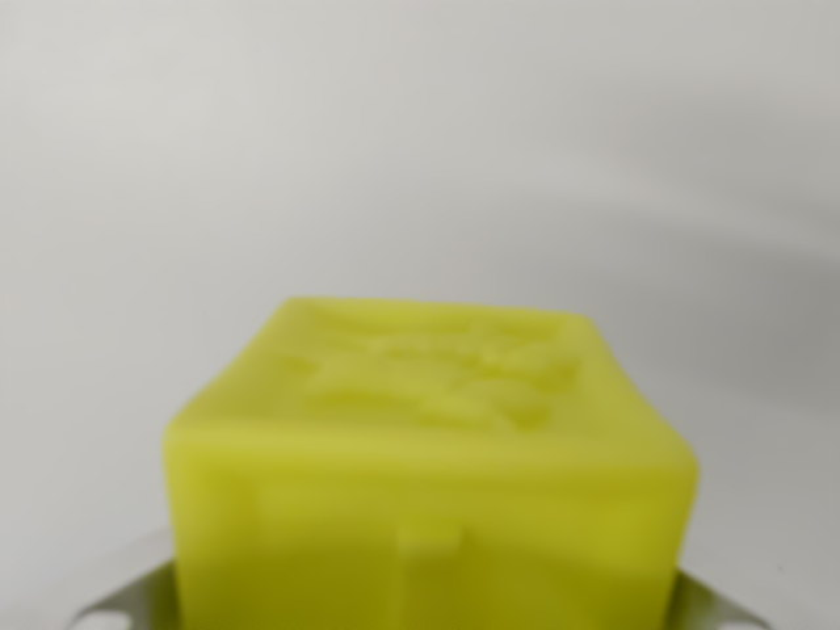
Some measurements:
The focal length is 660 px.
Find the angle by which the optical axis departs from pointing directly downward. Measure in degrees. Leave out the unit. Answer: 16
